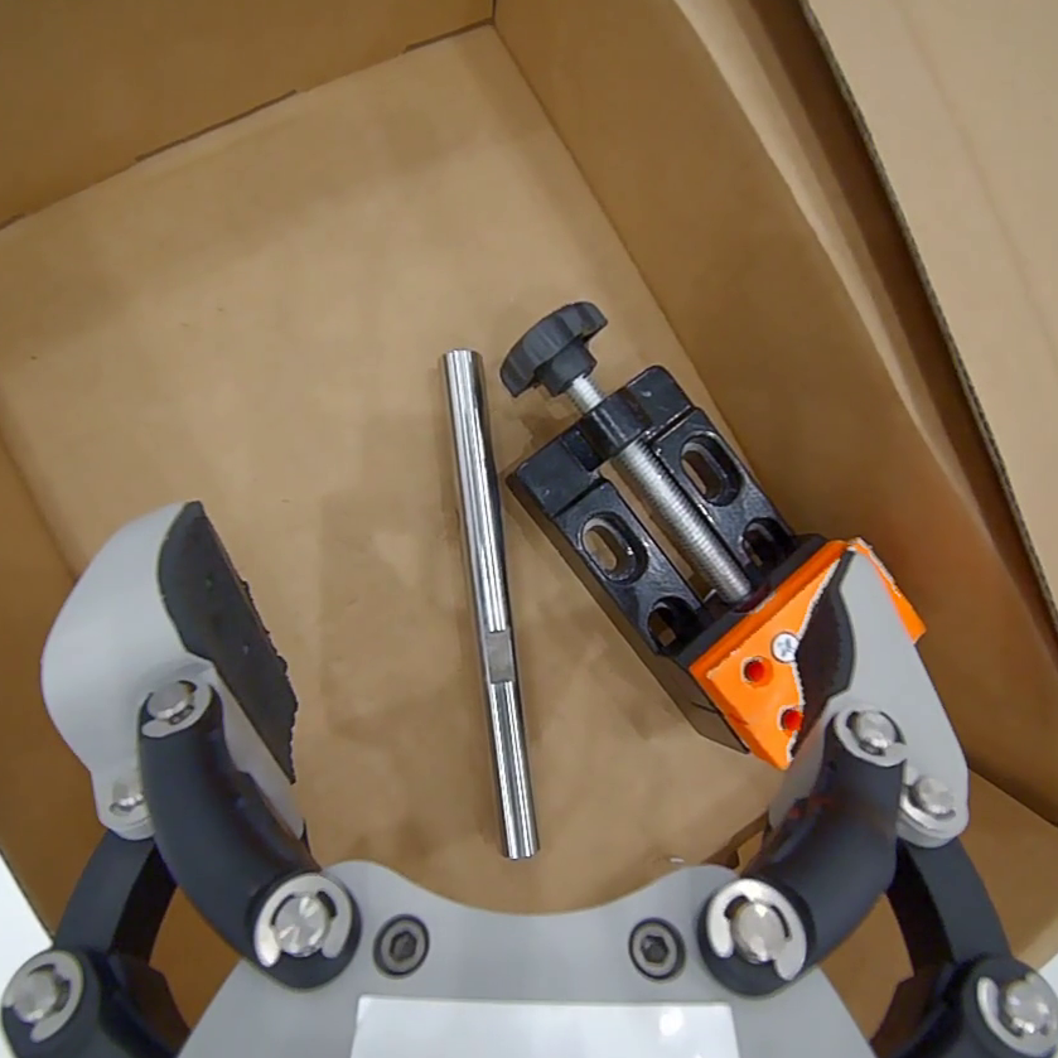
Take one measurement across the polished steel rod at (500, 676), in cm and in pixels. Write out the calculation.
Real size ≈ 15.2 cm
Opposite edges: (461, 350), (523, 859)
Apparent size = √((523 − 461)² + (859 − 350)²) = 513 px
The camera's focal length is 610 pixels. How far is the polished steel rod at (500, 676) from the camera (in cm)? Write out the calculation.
Distance = focal length × real size / apparent size = 610 × 15.2 / 513 = 18.1 cm
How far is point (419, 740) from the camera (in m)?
0.180
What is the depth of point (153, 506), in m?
0.175
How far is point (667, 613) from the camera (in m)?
0.175
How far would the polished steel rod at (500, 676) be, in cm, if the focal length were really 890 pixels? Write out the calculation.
Distance = focal length × real size / apparent size = 890 × 15.2 / 513 = 26.4 cm
